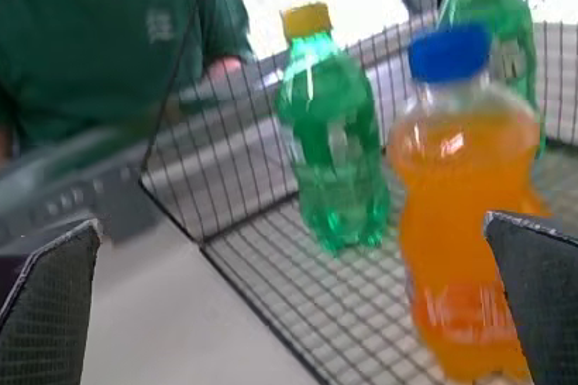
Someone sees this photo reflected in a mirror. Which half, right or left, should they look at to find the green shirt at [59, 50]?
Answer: right
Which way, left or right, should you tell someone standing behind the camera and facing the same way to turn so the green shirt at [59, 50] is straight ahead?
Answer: left
